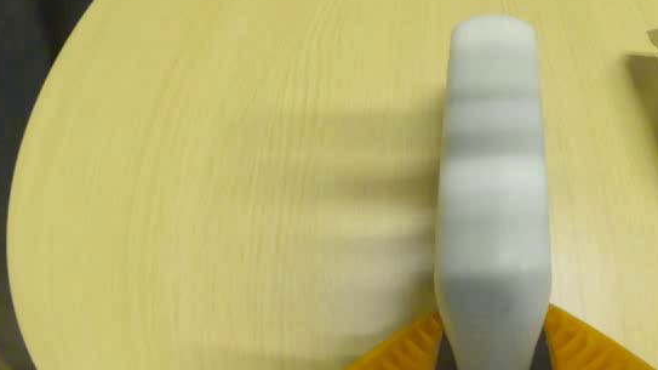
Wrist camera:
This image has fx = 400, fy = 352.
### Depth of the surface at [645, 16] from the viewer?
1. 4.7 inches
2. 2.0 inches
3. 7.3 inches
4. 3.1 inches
3. 7.3 inches

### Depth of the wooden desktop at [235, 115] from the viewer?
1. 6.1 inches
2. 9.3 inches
2. 9.3 inches

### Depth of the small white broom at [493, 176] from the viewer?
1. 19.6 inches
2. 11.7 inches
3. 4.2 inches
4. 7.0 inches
3. 4.2 inches

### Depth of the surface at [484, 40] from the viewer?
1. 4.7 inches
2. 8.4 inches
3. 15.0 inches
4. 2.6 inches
1. 4.7 inches

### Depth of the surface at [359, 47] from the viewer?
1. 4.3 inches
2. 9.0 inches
2. 9.0 inches

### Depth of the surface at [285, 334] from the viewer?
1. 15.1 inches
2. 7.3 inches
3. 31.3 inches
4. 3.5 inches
2. 7.3 inches

